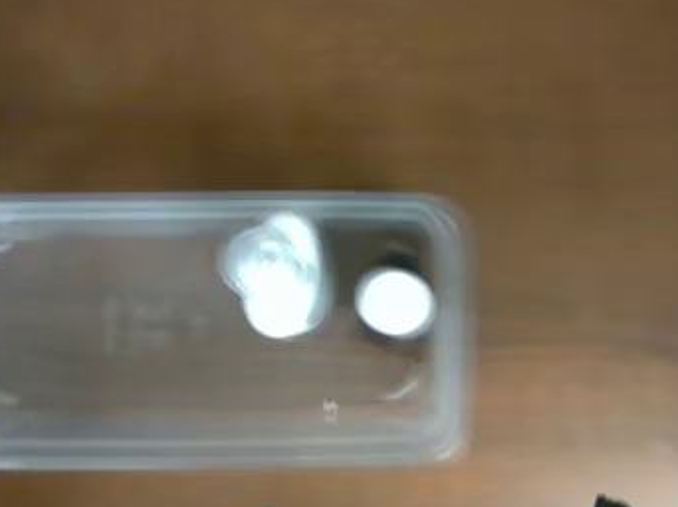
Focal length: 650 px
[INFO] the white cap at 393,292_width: 3.7 centimetres
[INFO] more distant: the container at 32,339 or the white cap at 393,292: the container
